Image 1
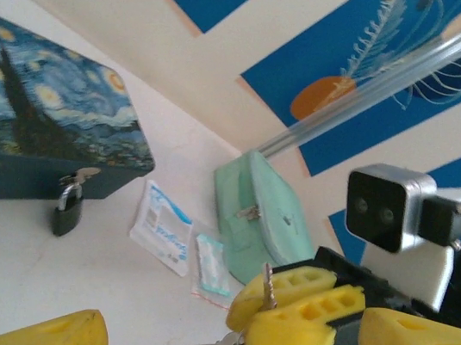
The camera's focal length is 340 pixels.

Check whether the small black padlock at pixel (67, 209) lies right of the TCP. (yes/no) No
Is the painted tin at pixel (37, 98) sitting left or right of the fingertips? left
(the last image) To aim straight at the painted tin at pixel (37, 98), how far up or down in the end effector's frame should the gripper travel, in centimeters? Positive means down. -3.1
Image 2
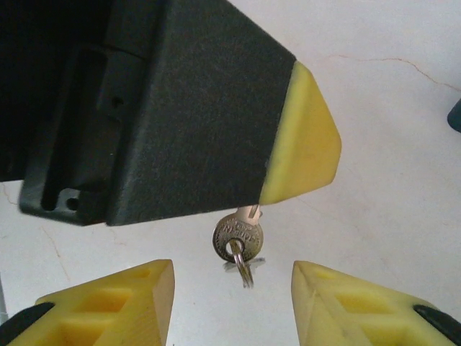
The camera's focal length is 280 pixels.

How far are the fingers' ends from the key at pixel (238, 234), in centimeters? 1.7
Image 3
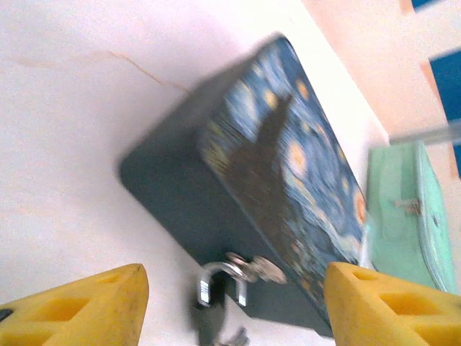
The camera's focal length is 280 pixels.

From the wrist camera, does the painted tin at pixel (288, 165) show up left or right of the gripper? right
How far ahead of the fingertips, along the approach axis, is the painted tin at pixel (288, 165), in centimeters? 7.9
